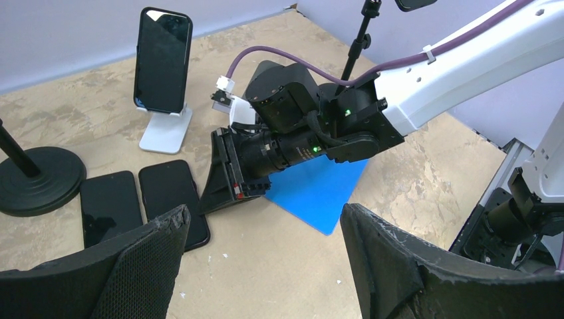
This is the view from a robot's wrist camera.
In which direction, right or left, would the black phone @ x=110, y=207 travel across the frame if it were taken away from the middle?
=> left
In the camera image, does the black phone fail to be on the gripper's left?
=> no
